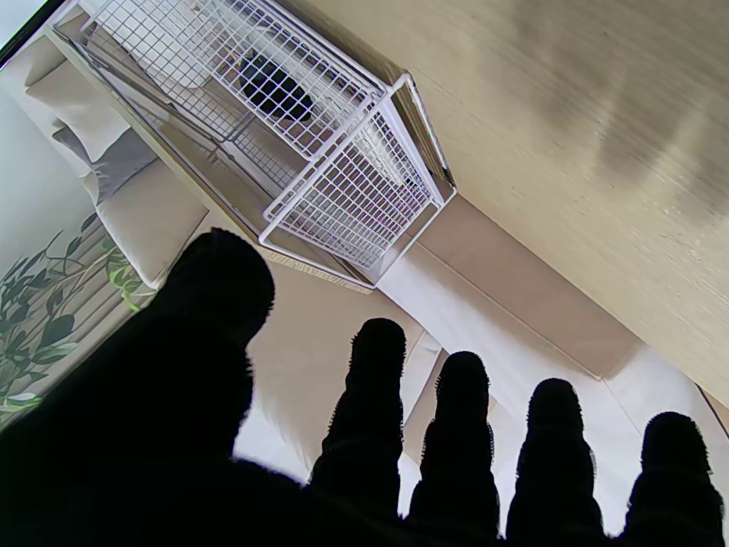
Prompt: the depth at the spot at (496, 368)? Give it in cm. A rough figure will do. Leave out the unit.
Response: 50

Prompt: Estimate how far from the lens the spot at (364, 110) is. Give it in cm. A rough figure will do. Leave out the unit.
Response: 33

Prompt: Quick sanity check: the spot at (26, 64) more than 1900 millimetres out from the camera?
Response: No

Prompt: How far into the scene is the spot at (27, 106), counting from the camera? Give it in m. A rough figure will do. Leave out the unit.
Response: 0.85

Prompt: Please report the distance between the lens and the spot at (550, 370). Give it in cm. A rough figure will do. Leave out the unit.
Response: 47

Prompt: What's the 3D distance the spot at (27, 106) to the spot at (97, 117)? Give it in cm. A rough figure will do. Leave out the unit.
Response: 14

